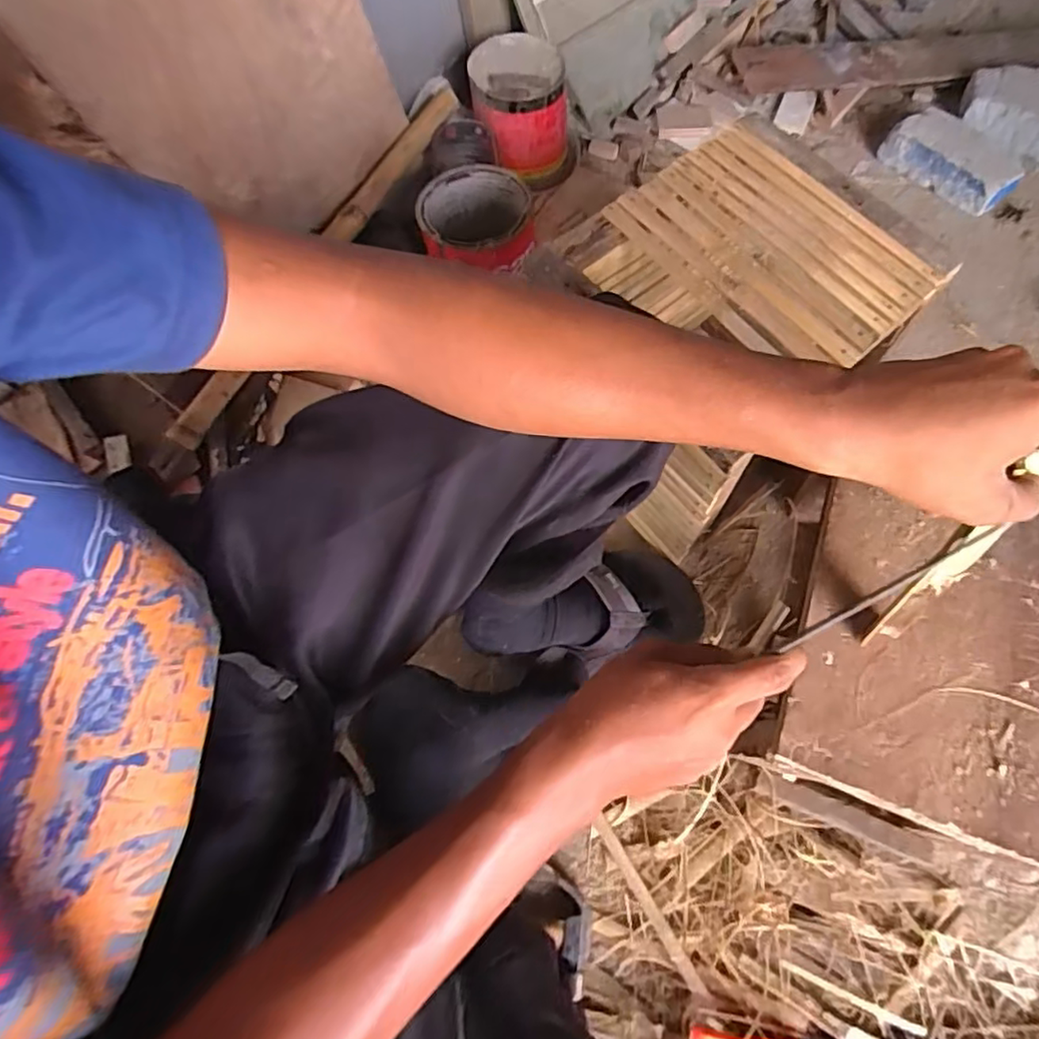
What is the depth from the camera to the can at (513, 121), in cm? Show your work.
Edges: (510, 32), (533, 189)
Actual size across the view ~ 25.8 cm
Size in pixels = sqrt((533 - 510)**2 + (189 - 32)**2) = 159 px
Focal length ~ 620 px
Distance from the camera = focal length * actual size / size in pixels = 620 * 25.8 / 159 = 100.6 cm
